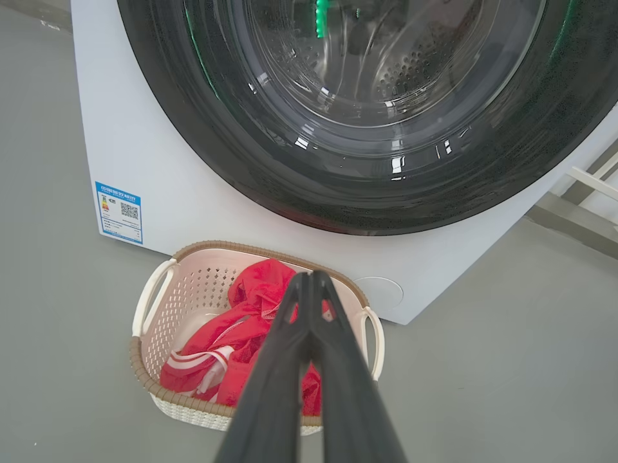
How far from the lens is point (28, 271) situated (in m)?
0.451

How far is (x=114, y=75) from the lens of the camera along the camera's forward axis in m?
0.337

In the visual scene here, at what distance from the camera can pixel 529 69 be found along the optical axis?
0.277m

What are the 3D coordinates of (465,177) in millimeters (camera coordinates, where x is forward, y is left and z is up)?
(344, -175, 60)

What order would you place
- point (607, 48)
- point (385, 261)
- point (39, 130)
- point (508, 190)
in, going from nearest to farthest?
point (607, 48), point (508, 190), point (385, 261), point (39, 130)

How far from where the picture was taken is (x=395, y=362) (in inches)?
21.58

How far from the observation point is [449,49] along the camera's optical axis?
0.306 meters

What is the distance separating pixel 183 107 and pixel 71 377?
347 mm

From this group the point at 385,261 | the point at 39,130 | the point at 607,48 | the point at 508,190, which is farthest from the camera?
the point at 39,130

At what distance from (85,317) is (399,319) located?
504 mm

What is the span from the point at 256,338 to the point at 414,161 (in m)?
0.276

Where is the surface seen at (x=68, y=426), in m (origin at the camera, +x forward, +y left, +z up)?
(0.348, 0.266, -0.216)

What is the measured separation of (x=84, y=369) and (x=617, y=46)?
25.30 inches

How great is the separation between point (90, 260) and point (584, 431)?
0.949 metres

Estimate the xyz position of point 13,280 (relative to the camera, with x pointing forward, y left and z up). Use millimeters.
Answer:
(434, 408, -67)

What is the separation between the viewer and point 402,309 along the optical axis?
573 millimetres

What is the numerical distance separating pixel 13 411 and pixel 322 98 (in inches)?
19.17

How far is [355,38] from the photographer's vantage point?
1.028 feet

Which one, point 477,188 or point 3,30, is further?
point 3,30

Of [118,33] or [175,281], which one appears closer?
[118,33]

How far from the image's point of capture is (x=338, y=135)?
14.88 inches

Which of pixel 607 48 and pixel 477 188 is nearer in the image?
pixel 607 48

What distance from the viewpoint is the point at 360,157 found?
1.245 feet
